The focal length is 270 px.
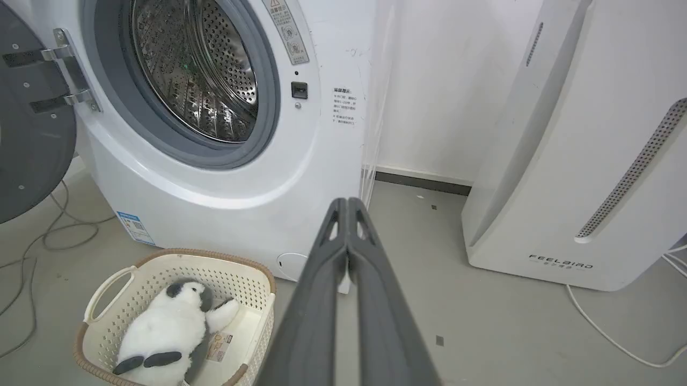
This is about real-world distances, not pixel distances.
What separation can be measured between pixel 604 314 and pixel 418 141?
66.5cm

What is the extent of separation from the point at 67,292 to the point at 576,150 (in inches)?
44.59

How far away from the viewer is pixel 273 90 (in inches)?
14.65

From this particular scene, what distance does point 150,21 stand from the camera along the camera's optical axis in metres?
0.483

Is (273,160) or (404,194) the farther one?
(404,194)

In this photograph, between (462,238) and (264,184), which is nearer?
(264,184)

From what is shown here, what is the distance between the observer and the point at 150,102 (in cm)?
51.7

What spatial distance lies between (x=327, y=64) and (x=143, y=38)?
420mm

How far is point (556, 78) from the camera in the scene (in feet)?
1.401

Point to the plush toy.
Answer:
[167,333]

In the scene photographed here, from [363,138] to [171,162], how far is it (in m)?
0.393

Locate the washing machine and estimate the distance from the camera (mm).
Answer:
(214, 199), 533 mm

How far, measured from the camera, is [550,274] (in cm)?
64.4

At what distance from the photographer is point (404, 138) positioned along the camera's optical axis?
897 mm

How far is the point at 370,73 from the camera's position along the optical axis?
0.312m

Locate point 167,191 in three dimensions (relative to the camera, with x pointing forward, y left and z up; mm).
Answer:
(538, 360, -3)

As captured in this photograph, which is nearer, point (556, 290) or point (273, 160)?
point (273, 160)

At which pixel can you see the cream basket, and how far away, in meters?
(252, 273), 0.530 meters

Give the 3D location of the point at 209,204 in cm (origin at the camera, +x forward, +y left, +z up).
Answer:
(53.1, 26.9, -2.9)

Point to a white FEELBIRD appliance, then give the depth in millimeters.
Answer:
[574,161], 457 millimeters

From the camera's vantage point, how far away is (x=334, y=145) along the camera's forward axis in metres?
0.379
